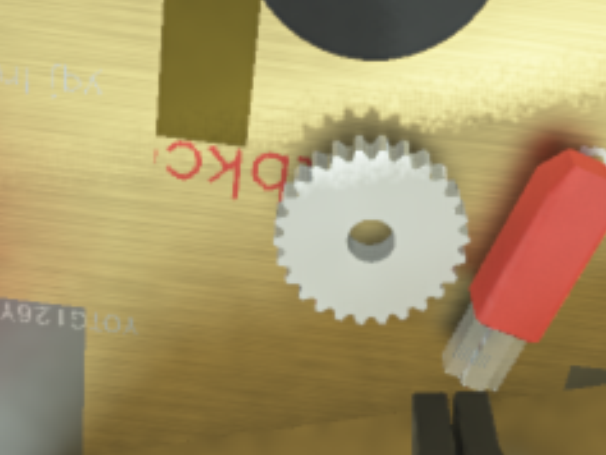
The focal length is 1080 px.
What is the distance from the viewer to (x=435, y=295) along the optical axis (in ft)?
0.693

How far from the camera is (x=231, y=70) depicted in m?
0.200

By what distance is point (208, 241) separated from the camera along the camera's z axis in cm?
21.6

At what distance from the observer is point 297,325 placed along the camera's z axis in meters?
0.224

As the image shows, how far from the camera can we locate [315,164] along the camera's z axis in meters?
0.201

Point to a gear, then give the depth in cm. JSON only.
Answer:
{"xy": [372, 195], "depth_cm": 20.2}

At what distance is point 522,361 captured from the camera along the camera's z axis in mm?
226

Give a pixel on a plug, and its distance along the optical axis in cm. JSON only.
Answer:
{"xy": [533, 267], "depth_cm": 19.9}

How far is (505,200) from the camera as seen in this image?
0.689 feet
